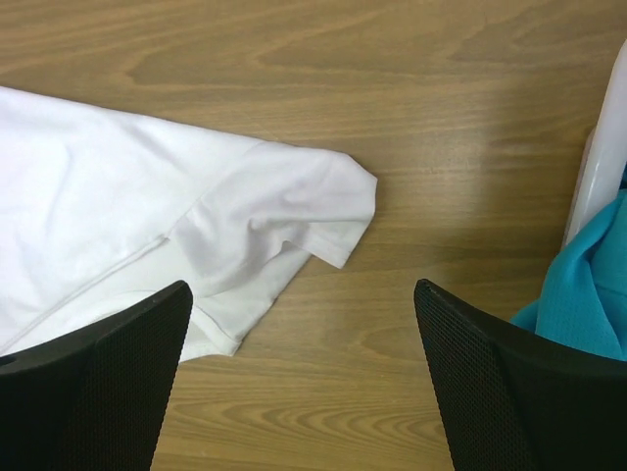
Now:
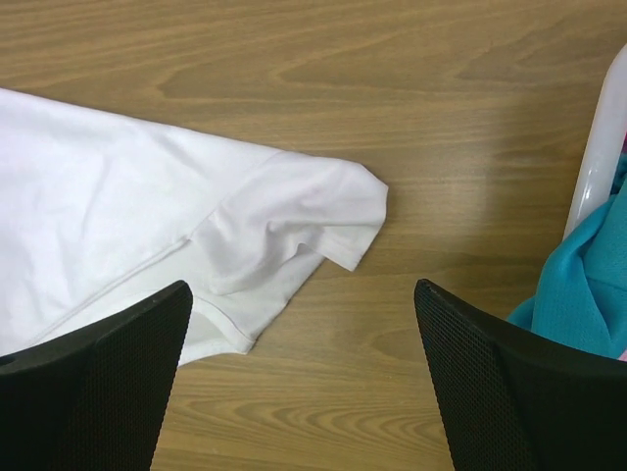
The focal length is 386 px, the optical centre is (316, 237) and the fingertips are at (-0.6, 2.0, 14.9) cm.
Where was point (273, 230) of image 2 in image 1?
[255, 228]
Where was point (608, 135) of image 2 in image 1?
[617, 127]
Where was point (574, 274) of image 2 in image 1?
[582, 280]
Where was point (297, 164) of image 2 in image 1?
[280, 155]
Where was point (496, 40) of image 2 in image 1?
[491, 17]
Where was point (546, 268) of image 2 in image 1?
[550, 272]
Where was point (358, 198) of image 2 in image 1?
[345, 192]
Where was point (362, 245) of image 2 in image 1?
[351, 241]
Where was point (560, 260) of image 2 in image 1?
[567, 265]
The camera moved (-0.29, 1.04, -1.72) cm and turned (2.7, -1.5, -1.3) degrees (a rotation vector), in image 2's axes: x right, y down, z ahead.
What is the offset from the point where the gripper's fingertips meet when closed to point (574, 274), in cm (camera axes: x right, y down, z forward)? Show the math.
In image 1: (582, 280)
Lens distortion: small
Without the rotation = (582, 280) rotated by (-2.7, 1.5, 1.3) degrees = (598, 306)
Disparity in y = 306 − 274 = 32 px
Pixels from centre = 306 − 237 = 69 px
Depth = (focal length × move down − pixels from centre × move ahead) ÷ disparity = (386 × 1.04 − 69 × (-1.72)) ÷ 32 = (401.44 − (-118.68)) ÷ 32 = 520.12 ÷ 32 = 16.3 cm
Right of the camera ≈ 11.1 cm
Down from the camera ≈ 1.6 cm
From the fingertips = (right, down, depth) − fingertips = (11.1, 1.6, 16.3) − (-0.6, 2.0, 14.9) = (11.7, -0.4, 1.4) cm
Is that point where the fingertips would close? no
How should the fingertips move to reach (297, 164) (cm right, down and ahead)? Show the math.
In image 1: (280, 155)
Lens distortion: small
Without the rotation = (280, 155) rotated by (-2.7, 1.5, 1.3) degrees = (292, 173)
Disparity in y = 173 − 164 = 9 px, too small to triangulate
Depth ≈ 29.1 cm
Right of the camera = (x − centre x) × depth ÷ focal length = (297 − 316) × 29.1 ÷ 386 = -1.4 cm
Down from the camera = (y − centre y) × depth ÷ focal length = (164 − 237) × 29.1 ÷ 386 = -5.5 cm
From the fingertips = (right, down, depth) − fingertips = (-1.4, -5.5, 29.1) − (-0.6, 2.0, 14.9) = (-0.8, -7.5, 14.2) cm
Is that point where the fingertips would close? no
